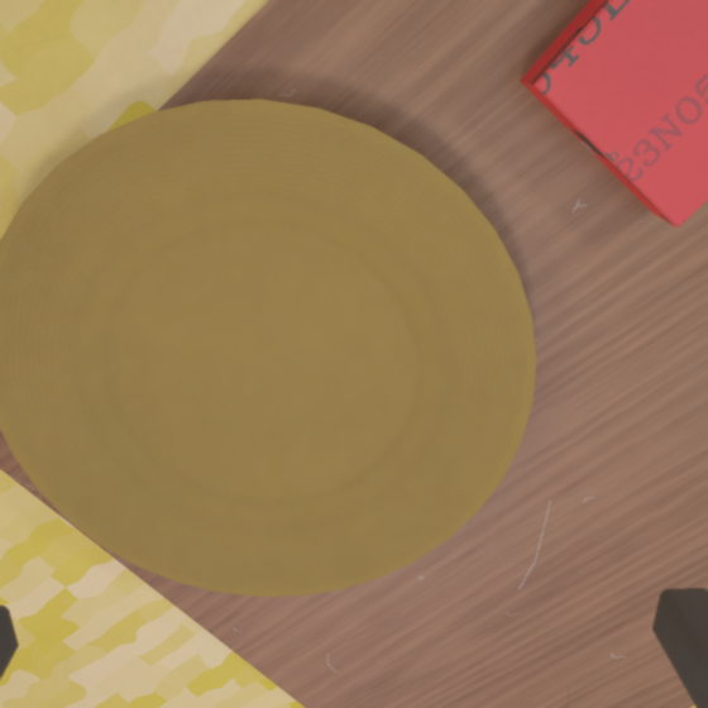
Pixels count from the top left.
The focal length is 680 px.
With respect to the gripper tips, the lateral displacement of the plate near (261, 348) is 3 centimeters left.
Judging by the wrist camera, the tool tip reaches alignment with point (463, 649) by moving down.
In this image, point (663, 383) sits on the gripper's right.
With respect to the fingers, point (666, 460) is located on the right.
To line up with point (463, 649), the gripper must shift right.
